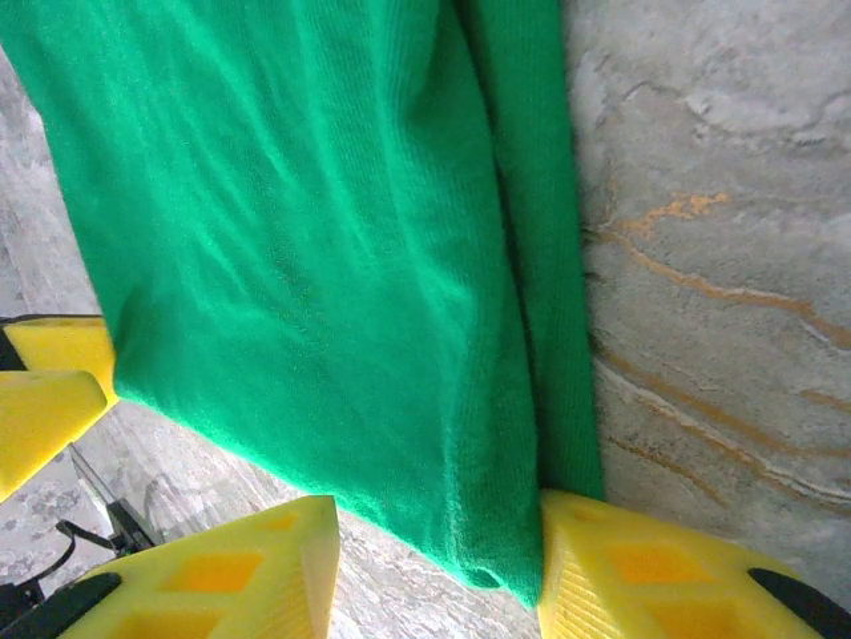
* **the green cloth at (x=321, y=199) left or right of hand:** left
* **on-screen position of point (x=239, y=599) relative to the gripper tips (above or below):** below
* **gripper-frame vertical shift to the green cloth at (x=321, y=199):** 5 centimeters up
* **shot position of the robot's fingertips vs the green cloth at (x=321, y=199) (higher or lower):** lower
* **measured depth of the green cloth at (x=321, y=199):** 10 centimeters
